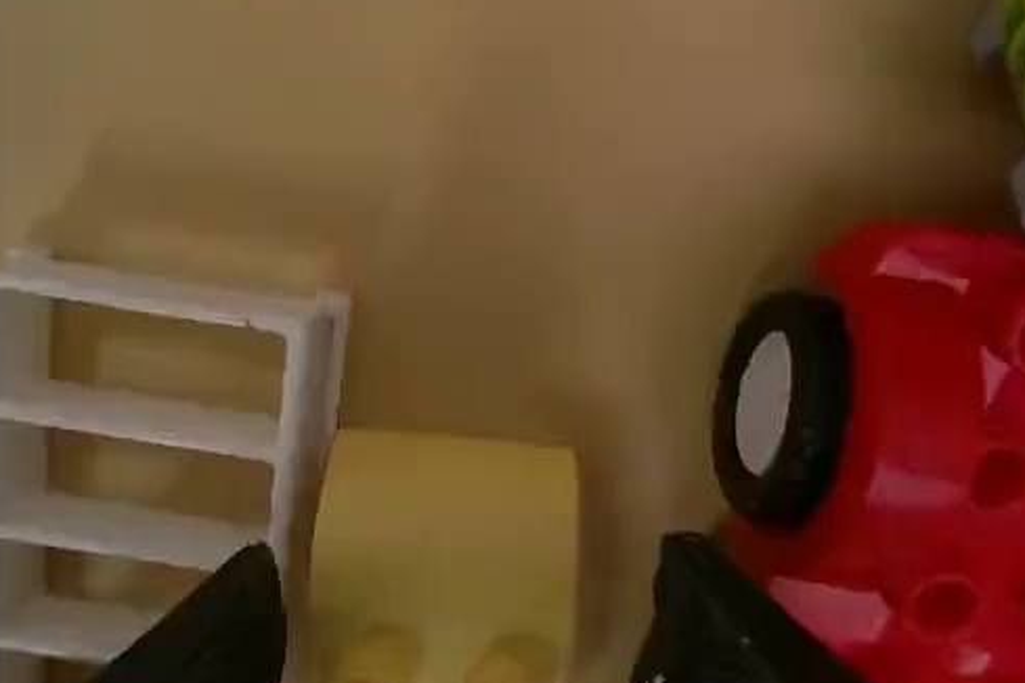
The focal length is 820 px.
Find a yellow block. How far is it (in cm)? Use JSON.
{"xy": [443, 560], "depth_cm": 8.0}
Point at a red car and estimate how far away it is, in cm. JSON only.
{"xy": [919, 434], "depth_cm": 8.2}
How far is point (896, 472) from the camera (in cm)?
8.3
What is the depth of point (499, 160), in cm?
10.5
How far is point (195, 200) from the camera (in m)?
0.108
